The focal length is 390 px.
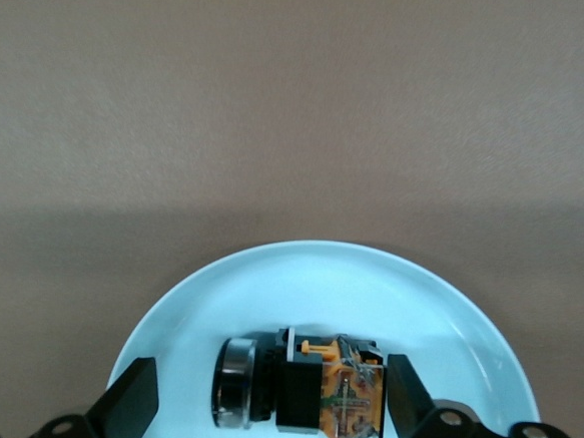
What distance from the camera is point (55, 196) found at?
0.183 meters

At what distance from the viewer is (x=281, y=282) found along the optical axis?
6.81 inches

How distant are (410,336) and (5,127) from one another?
8.24 inches

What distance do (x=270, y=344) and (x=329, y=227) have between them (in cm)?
5.6

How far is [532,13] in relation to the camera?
0.519 ft

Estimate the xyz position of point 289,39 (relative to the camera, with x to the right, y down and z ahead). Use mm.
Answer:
(-1, -78, 168)

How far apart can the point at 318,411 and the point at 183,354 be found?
6.9 centimetres

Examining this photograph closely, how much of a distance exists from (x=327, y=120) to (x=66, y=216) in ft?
0.424

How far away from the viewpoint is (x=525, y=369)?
0.170m

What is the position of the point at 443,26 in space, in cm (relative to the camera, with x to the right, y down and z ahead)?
(6.4, -8.2, 16.2)

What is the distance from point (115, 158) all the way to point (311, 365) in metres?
0.125

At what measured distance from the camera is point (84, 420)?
10.9cm

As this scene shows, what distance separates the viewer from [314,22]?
166 mm

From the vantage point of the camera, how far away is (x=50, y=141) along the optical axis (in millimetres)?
181

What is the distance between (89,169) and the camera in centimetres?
18.0

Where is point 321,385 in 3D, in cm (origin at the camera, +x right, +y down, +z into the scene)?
(1.1, 6.3, 14.7)

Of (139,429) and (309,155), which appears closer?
(139,429)

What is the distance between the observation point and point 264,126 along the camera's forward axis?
0.563 ft

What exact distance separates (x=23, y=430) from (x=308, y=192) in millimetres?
183

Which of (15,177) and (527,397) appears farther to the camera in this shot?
(15,177)

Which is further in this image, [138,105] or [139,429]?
[138,105]

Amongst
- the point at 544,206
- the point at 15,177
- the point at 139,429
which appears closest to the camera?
the point at 139,429

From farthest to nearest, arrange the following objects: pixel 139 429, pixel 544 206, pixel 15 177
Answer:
pixel 15 177, pixel 544 206, pixel 139 429
